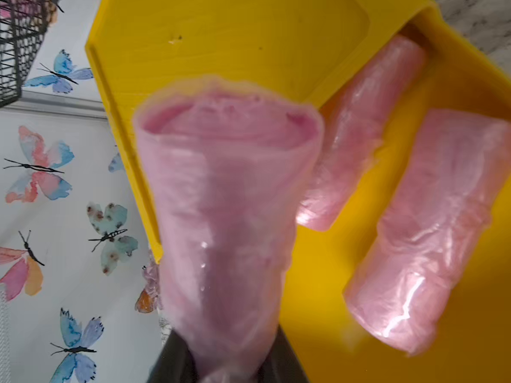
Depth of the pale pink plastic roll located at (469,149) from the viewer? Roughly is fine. Close to 11 centimeters.
